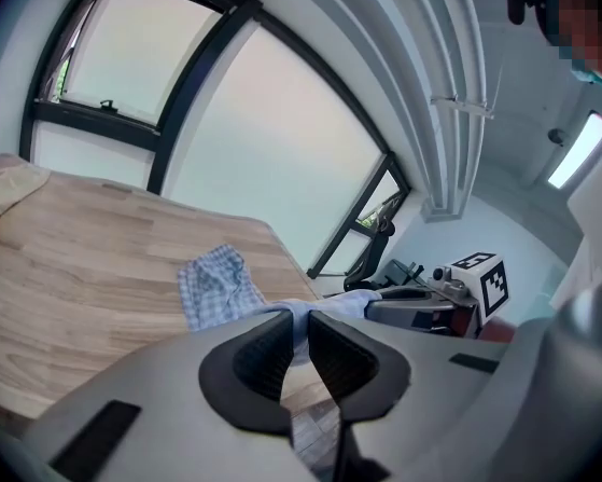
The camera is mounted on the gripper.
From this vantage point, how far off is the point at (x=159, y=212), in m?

0.431

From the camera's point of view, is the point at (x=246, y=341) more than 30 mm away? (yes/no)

Yes.

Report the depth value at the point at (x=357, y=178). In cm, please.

154.7

